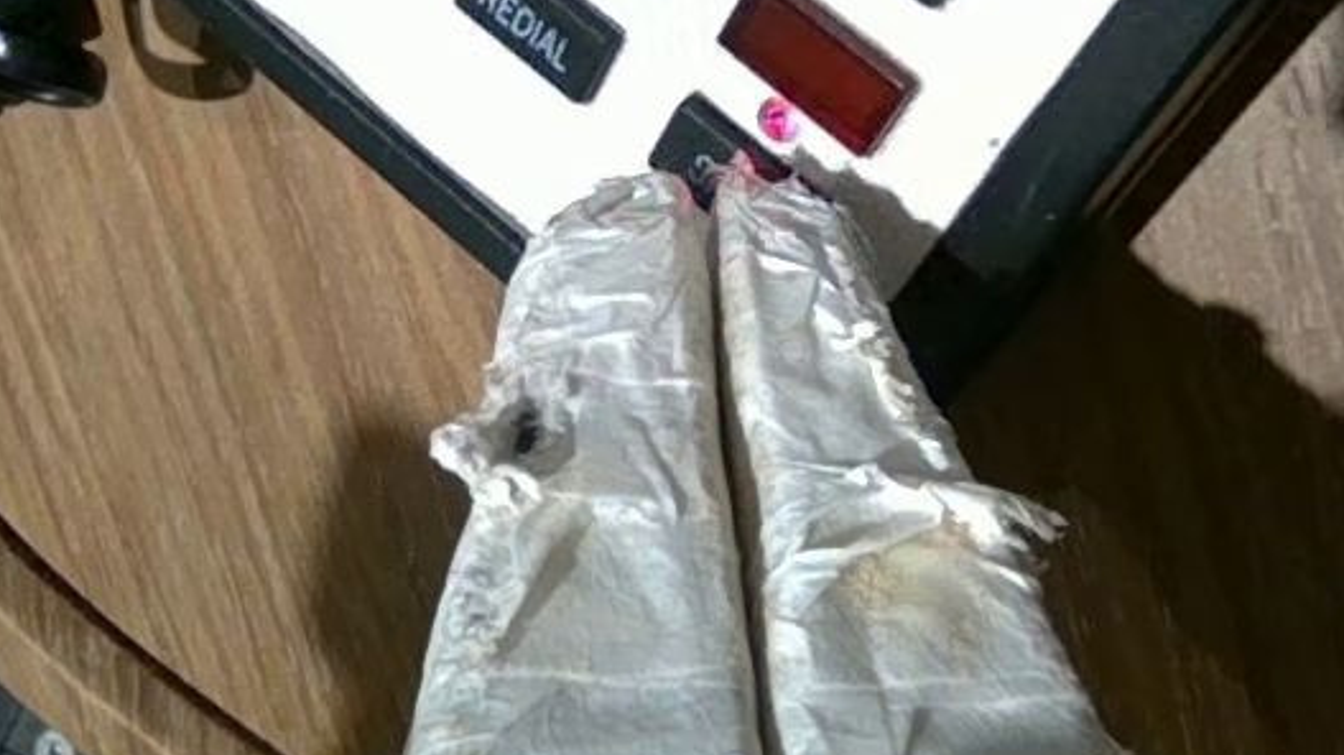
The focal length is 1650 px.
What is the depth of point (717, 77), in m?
0.133
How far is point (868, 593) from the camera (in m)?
0.090
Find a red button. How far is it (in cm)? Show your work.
Pixel: (784, 36)
Opposite edges: (738, 2), (891, 122)
Size in the image = √((891 - 738)² + (122 - 2)²) = 194 px
Real size ≈ 1.5 cm
Depth = focal length · real size / size in the image = 1650 · 1.5 / 194 = 12.8 cm
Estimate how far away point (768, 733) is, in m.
0.086
